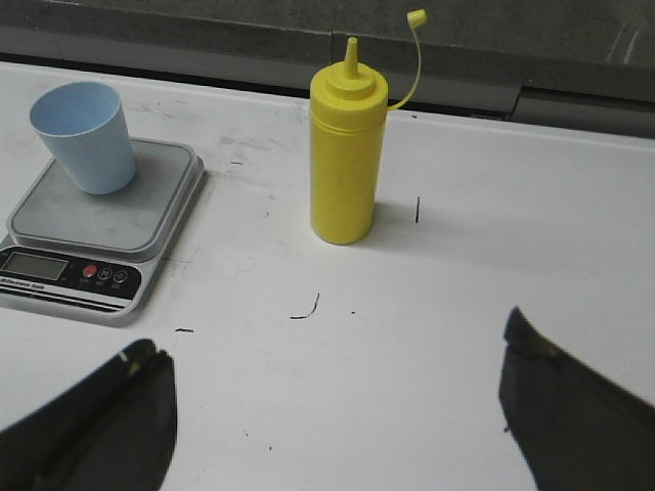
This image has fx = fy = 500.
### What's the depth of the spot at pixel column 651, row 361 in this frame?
Around 42.8 cm.

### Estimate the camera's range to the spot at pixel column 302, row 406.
Somewhere near 40.0 cm.

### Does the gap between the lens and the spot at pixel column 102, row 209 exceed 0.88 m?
No.

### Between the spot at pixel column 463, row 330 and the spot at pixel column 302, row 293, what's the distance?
approx 14.7 cm

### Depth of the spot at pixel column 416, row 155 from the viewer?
58.7 cm from the camera.

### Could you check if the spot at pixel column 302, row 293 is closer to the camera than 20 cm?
No.

